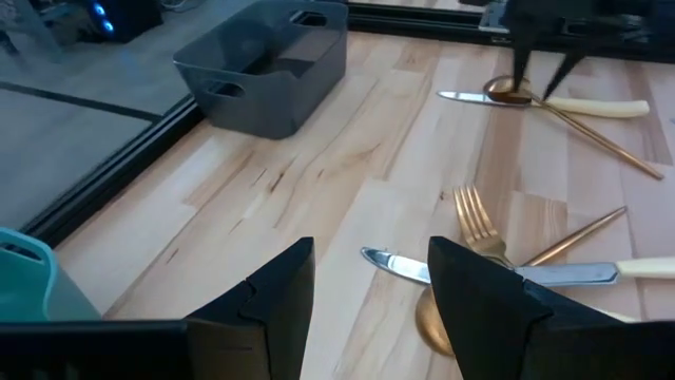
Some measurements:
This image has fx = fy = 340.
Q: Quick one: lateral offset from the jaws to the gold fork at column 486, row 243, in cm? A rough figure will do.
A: 10 cm to the right to line up with the gold fork at column 486, row 243.
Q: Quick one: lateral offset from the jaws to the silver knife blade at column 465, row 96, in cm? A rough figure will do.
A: 14 cm to the right to line up with the silver knife blade at column 465, row 96.
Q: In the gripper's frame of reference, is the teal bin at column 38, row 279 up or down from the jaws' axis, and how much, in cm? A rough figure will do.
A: The up/down offset of the teal bin at column 38, row 279 from the tool axis, in the gripper's own frame, is 9 cm down.
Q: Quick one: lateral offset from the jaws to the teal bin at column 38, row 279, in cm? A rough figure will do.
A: 23 cm to the left to line up with the teal bin at column 38, row 279.
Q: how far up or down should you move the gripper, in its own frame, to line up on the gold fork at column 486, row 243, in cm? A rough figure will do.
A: The TCP, moving up or down in gripper coordinates to center on the gold fork at column 486, row 243, needs to go 7 cm down.
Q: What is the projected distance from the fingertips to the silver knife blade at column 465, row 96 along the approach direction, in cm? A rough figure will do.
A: About 33 cm, forward only.
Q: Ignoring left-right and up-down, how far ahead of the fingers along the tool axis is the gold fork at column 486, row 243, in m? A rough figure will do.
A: That'd be 0.14 m.
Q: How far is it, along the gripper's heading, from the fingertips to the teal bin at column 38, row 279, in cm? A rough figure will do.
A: Approx. 11 cm.
